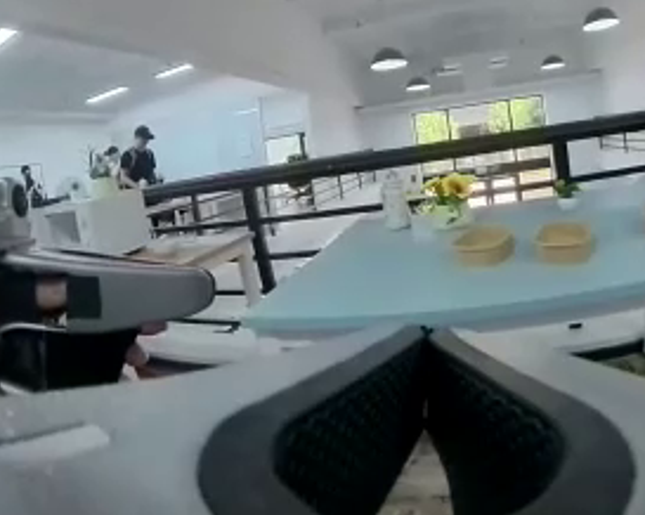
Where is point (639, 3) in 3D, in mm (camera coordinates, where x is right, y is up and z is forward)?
(4507, 3556, 2958)

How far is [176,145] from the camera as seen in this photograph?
20.980ft

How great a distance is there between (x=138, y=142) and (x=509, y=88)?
6.143 metres

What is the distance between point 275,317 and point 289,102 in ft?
19.380

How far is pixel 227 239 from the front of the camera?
158.8 cm

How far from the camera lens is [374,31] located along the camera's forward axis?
5394mm

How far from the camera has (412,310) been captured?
2.047 ft

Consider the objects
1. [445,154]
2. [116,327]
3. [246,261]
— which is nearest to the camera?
[116,327]

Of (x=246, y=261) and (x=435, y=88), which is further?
(x=435, y=88)

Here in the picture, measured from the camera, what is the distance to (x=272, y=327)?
2.438 feet

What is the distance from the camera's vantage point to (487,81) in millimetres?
5630

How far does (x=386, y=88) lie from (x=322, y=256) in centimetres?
634.6

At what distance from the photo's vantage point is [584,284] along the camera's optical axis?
0.510 meters

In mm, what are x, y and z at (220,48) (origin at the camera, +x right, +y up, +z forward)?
(-1421, 2529, 4130)

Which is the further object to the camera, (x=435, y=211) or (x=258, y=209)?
(x=258, y=209)

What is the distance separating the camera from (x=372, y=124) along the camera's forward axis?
6.834 m

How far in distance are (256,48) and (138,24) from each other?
5.909 ft

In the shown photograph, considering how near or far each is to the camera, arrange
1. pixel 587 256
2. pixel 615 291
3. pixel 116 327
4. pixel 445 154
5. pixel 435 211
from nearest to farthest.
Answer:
pixel 116 327 → pixel 615 291 → pixel 587 256 → pixel 435 211 → pixel 445 154

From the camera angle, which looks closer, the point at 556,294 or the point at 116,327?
the point at 116,327

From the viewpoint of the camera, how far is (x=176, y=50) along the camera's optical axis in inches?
145.28

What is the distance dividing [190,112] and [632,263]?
22.439 feet

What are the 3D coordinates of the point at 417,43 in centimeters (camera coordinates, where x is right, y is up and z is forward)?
(161.9, 396.8, 572.3)

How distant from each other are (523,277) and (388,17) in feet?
19.004
